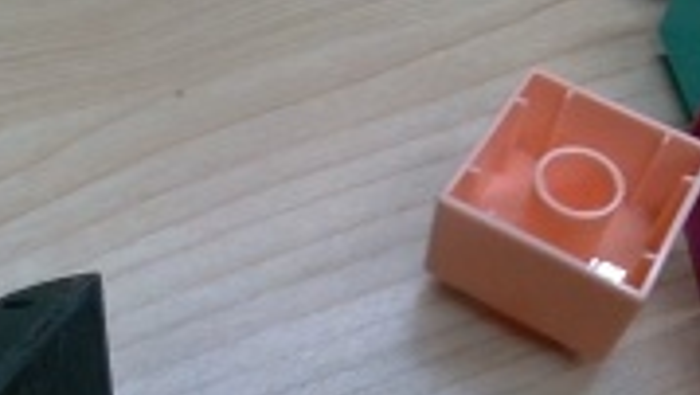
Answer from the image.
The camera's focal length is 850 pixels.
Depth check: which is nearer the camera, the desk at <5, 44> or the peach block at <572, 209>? peach block
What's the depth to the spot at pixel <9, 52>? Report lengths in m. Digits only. 0.168
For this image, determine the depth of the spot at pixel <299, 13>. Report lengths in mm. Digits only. 178
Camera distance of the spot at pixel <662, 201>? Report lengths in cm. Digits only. 13.6
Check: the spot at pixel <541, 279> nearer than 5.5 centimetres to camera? no
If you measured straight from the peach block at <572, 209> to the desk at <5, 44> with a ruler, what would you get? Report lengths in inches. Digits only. 4.5
